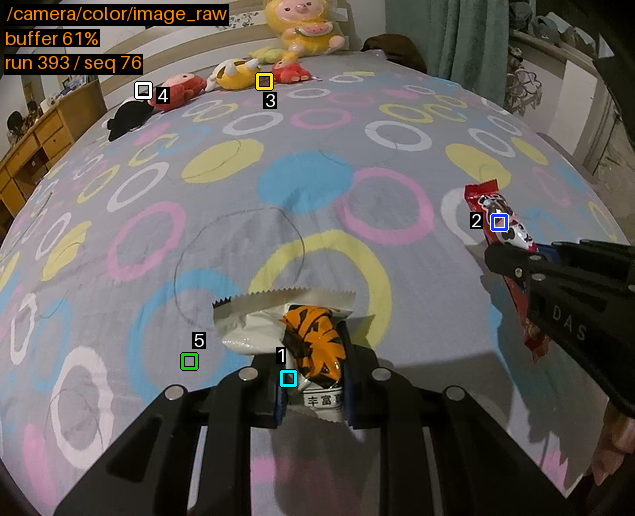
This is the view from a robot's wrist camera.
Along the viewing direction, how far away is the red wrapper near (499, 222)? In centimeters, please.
11.5

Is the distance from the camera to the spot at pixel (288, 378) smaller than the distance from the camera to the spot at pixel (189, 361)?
yes

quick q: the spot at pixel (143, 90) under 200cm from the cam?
yes

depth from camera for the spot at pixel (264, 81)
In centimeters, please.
60.3

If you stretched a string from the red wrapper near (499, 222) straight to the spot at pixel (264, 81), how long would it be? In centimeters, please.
79.6

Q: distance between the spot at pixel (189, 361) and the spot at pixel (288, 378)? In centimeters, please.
8.9

